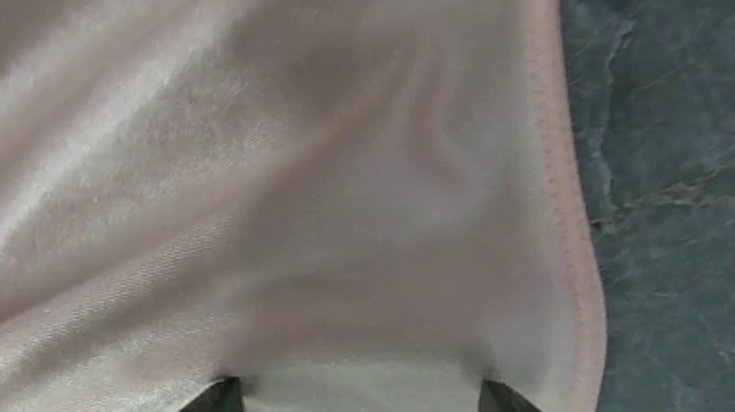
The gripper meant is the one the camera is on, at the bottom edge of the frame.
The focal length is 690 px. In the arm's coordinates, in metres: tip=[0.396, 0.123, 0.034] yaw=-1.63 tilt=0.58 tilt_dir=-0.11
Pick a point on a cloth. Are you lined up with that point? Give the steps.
Cloth: at (154, 138)
Where the gripper would land: (358, 367)
Error right in the picture ≈ -0.043 m
Error up in the picture ≈ 0.055 m
Picture right, in the arm's axes = (cos(yaw), sin(yaw)) = (cos(-1.63), sin(-1.63)) = (-0.059, -0.998)
Picture up, in the arm's axes = (-sin(yaw), cos(yaw)) = (0.998, -0.059)
Move = error right × picture right + error up × picture up = -0.043 × (-0.059, -0.998) + 0.055 × (0.998, -0.059) = (0.057, 0.040) m
Goal = tip + move = (0.396, 0.123) + (0.057, 0.040) = (0.453, 0.163) m
Distance to move = √(0.057² + 0.040²) = 0.070 m
Lined up (within 0.02 m)? 0.070 ≥ 0.02, so no
